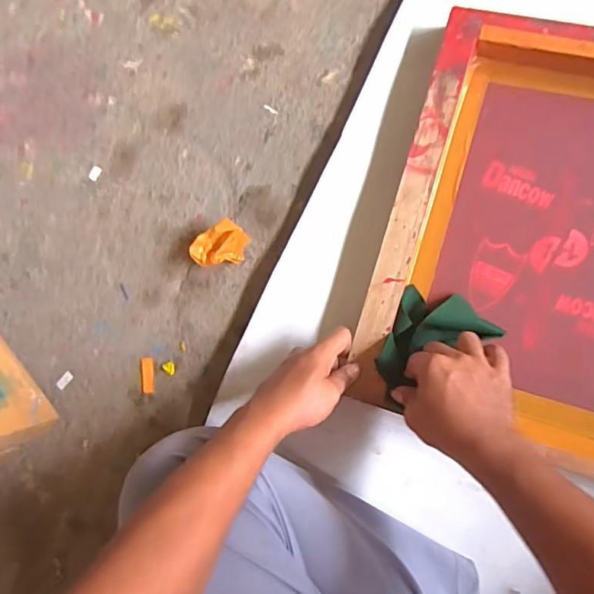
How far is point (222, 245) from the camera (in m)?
0.648
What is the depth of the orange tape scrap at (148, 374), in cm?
66.1
